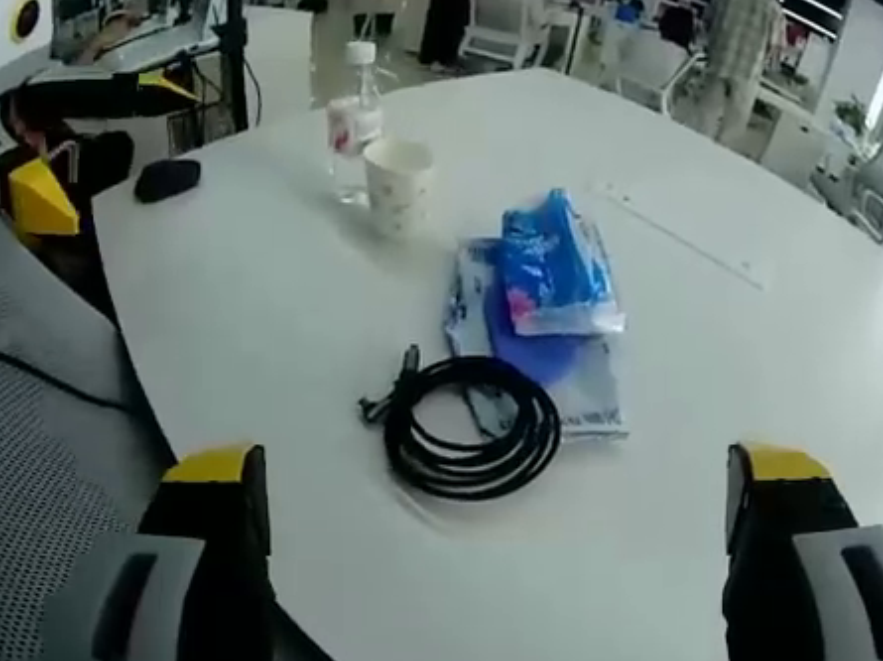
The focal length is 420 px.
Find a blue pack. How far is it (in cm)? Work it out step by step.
Location: (556, 276)
Edge pixels: (503, 285), (606, 255)
Apparent size = √((606 - 503)² + (285 - 255)²) = 107 px
Physical size ≈ 9.2 cm
Distance from the camera = focal length × physical size / apparent size = 420 × 9.2 / 107 = 36.1 cm
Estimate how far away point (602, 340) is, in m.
0.34
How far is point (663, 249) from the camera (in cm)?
49.1
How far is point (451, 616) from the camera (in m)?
0.17
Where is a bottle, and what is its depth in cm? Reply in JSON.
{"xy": [354, 114], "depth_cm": 37.8}
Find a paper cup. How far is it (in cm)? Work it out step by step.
Location: (397, 167)
Edge pixels: (398, 139), (398, 237)
Apparent size = 237 - 139 = 98 px
Physical size ≈ 9.9 cm
Distance from the camera = focal length × physical size / apparent size = 420 × 9.9 / 98 = 42.4 cm
